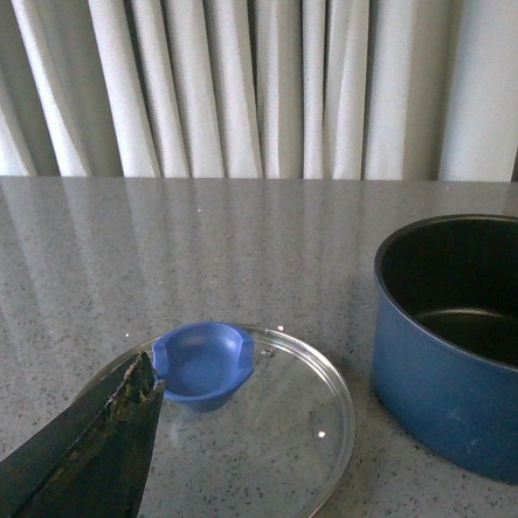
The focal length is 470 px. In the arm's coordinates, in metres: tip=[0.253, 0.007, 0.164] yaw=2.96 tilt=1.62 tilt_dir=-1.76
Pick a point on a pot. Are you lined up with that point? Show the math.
Pot: pixel (475, 418)
Spot straight below the gripper: below the image
Error right in the image ≈ 0.079 m
Error up in the image ≈ 0.083 m
Image right, in the arm's axes = (cos(yaw), sin(yaw)) = (cos(2.96), sin(2.96)) = (-0.984, 0.181)
Image up, in the arm's axes = (-sin(yaw), cos(yaw)) = (-0.181, -0.984)
Move = error right × image right + error up × image up = 0.079 × (-0.984, 0.181) + 0.083 × (-0.181, -0.984) = (-0.093, -0.067) m
Target = tip + move = (0.253, 0.007) + (-0.093, -0.067) = (0.160, -0.060) m
Length of the move = √((-0.093)² + (-0.067)²) = 0.115 m
Lined up (within 0.02 m)? 0.115 ≥ 0.02, so no
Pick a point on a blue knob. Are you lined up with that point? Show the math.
Blue knob: pixel (204, 363)
Spot straight below the gripper: below the image
Error right in the image ≈ -0.060 m
Error up in the image ≈ 0.127 m
Image right, in the arm's axes = (cos(yaw), sin(yaw)) = (cos(2.96), sin(2.96)) = (-0.984, 0.181)
Image up, in the arm's axes = (-sin(yaw), cos(yaw)) = (-0.181, -0.984)
Move = error right × image right + error up × image up = -0.060 × (-0.984, 0.181) + 0.127 × (-0.181, -0.984) = (0.036, -0.136) m
Target = tip + move = (0.253, 0.007) + (0.036, -0.136) = (0.289, -0.129) m
Length of the move = √(0.036² + (-0.136)²) = 0.141 m
Lined up (within 0.02 m)? 0.141 ≥ 0.02, so no
